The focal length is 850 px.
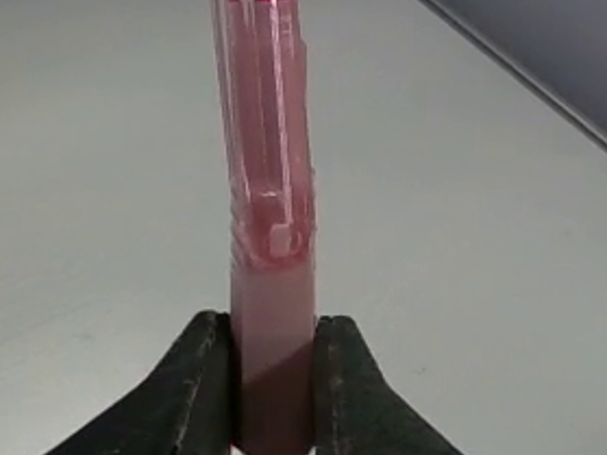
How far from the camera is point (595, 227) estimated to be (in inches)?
23.24

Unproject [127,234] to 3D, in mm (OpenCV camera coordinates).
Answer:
(-95, 4, 462)

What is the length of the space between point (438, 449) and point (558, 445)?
1.293 ft

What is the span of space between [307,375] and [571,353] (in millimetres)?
401

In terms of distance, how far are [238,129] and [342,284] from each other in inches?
14.28

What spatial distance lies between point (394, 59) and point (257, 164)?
1.823ft

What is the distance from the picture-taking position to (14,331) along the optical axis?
1.312ft

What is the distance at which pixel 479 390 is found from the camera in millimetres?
458

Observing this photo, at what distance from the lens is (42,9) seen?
57.4 centimetres

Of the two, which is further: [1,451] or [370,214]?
[370,214]

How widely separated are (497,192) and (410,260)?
0.11m

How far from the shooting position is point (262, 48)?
122 millimetres

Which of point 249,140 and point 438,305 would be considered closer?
point 249,140

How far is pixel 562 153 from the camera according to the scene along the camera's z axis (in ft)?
2.10

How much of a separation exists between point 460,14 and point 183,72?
1.033ft

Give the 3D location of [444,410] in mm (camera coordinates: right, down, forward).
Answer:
(74, 96, 443)

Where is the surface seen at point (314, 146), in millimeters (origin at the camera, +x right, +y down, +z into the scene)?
(7, -52, 559)

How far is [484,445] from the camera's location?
0.43 m

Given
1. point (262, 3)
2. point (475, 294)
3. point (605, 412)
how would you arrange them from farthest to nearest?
point (475, 294), point (605, 412), point (262, 3)

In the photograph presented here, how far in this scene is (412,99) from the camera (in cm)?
63.1

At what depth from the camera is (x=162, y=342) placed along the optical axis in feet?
1.38

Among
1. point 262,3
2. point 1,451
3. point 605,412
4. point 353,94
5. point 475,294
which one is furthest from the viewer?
point 353,94

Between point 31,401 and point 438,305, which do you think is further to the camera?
point 438,305
